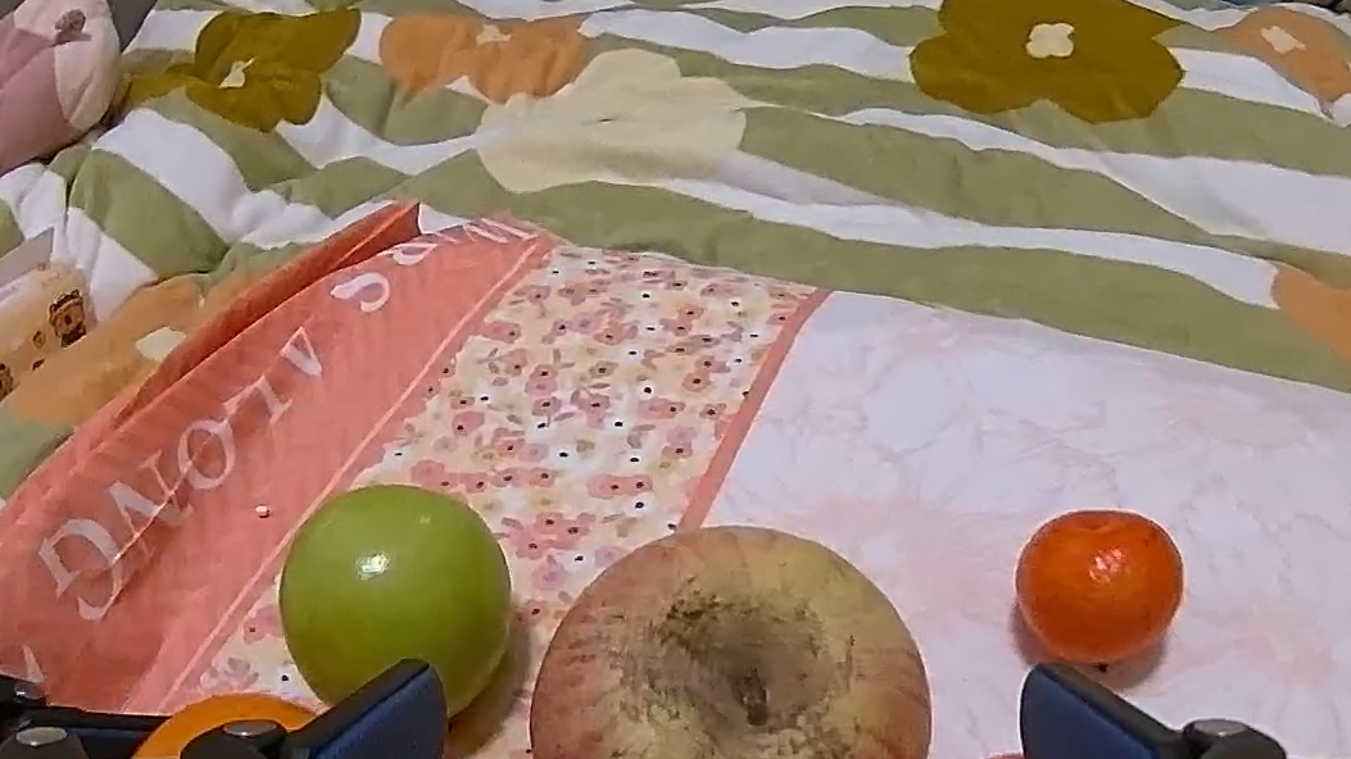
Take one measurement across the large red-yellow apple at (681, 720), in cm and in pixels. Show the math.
Actual size: about 6.8 cm
Opposite edges: (531, 720), (930, 720)
Size in pixels = 930 - 531 = 399 px
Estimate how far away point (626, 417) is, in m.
0.287
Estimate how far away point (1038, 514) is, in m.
0.245
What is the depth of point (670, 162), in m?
0.755
